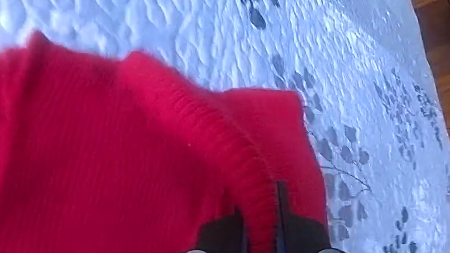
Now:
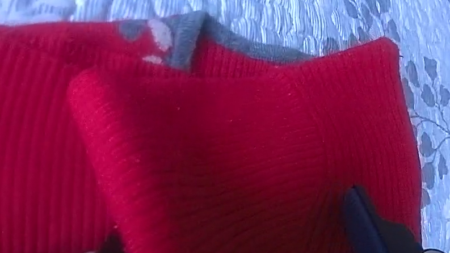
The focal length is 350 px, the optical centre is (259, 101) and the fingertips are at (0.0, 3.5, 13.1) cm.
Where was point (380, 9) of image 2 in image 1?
[305, 86]
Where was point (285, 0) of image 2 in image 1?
[228, 70]
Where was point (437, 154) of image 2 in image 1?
[355, 200]
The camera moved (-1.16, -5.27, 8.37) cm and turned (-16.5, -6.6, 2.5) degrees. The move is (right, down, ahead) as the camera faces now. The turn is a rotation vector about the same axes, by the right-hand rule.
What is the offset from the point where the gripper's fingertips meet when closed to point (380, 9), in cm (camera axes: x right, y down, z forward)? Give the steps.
In image 1: (305, 86)
Lens distortion: too large to triangulate
Estimated depth ≈ 29.1 cm
Right of the camera ≈ 10.8 cm
Down from the camera ≈ -8.2 cm
From the fingertips = (right, down, depth) - fingertips = (10.8, -8.2, 29.1) - (0.0, 3.5, 13.1) = (10.8, -11.7, 16.0) cm
Between the fingers? no
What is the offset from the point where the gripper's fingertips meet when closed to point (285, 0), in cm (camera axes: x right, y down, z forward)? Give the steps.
In image 1: (228, 70)
Lens distortion: too large to triangulate
Estimated depth ≈ 20.9 cm
Right of the camera ≈ 1.6 cm
Down from the camera ≈ -6.2 cm
From the fingertips = (right, down, depth) - fingertips = (1.6, -6.2, 20.9) - (0.0, 3.5, 13.1) = (1.6, -9.7, 7.8) cm
Between the fingers? no
